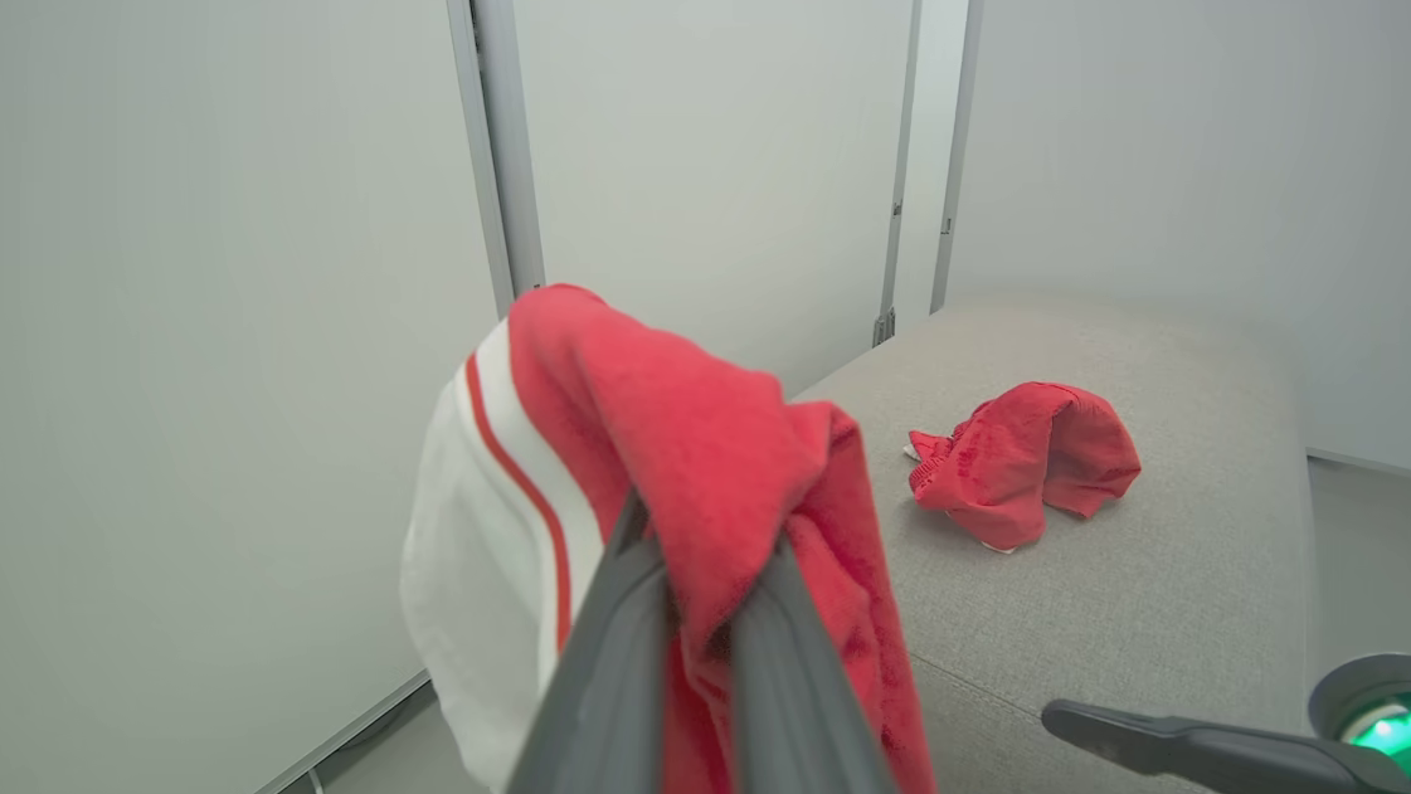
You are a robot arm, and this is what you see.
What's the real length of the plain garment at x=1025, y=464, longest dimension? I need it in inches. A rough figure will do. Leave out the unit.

7

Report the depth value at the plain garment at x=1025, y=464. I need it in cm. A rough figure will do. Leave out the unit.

47

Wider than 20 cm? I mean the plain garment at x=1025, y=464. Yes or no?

No

